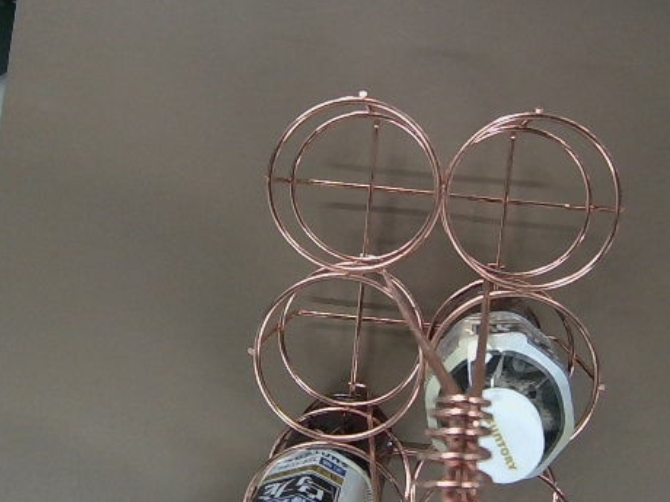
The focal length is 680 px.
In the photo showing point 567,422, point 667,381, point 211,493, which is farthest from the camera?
point 211,493

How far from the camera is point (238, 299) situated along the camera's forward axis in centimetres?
47.3

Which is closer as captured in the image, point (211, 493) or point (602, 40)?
point (602, 40)

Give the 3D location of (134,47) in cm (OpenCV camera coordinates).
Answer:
(-13.7, -14.1, 47.9)

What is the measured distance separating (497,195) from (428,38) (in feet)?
0.38

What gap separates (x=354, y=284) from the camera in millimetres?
464

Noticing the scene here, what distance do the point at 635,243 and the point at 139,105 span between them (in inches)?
13.85

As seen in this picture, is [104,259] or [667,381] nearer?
[667,381]

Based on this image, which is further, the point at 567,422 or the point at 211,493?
the point at 211,493

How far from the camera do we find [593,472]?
447 millimetres

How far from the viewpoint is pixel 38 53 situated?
1.596 ft

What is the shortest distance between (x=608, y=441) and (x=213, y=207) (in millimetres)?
313

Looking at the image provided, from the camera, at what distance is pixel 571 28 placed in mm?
446

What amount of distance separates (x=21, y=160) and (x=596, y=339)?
1.361 ft

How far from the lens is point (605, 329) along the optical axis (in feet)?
1.46

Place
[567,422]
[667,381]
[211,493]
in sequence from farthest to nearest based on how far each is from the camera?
1. [211,493]
2. [667,381]
3. [567,422]

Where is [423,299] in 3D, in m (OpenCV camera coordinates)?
(0.060, 0.033, 0.459)

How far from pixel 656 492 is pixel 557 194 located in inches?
8.37

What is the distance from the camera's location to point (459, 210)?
45.5cm

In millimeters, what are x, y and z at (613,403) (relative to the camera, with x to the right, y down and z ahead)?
(188, 103, 445)

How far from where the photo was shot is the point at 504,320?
31.3cm

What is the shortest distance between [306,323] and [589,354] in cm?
19.3

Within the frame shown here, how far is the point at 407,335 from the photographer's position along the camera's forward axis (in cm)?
46.0
